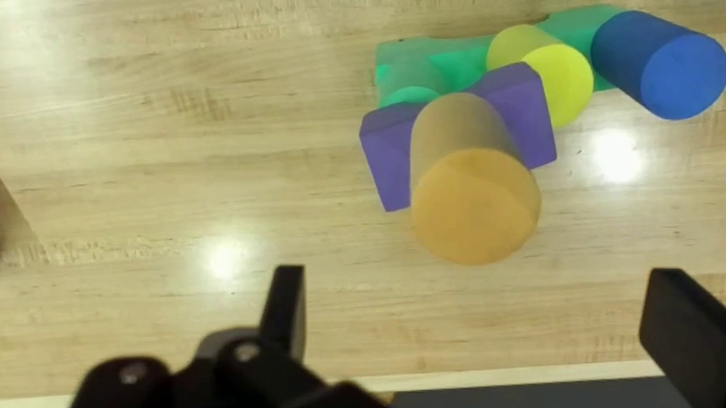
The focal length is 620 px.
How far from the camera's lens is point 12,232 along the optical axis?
48.7 cm

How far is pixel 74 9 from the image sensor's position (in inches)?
16.48

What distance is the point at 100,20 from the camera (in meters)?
0.421

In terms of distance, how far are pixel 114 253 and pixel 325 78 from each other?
8.71 inches

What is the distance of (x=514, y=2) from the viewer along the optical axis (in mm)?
407

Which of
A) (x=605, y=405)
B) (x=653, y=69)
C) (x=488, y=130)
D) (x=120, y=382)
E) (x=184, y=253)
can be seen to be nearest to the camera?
(x=120, y=382)

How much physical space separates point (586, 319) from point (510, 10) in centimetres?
25.3

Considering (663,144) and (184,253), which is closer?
(663,144)

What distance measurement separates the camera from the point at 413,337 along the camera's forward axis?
512 millimetres

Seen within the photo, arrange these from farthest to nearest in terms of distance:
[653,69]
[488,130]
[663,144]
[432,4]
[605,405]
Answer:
[605,405]
[663,144]
[432,4]
[653,69]
[488,130]

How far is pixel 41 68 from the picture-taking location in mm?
435

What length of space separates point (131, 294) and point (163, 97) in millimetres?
170

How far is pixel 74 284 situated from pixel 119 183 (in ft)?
0.337

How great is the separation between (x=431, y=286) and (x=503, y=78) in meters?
0.267

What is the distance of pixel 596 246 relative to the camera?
1.552 feet

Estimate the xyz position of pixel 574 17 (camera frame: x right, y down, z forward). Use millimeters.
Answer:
(127, -112, 376)

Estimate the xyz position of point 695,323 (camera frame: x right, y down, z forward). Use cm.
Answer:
(7.3, 2.6, 13.6)

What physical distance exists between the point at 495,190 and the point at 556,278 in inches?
13.28

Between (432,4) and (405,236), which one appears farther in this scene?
(405,236)

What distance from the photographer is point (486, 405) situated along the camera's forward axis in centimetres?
164.8

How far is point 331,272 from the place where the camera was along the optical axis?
1.610 feet

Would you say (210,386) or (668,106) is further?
(668,106)

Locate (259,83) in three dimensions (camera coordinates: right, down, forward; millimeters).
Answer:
(-72, -84, 434)
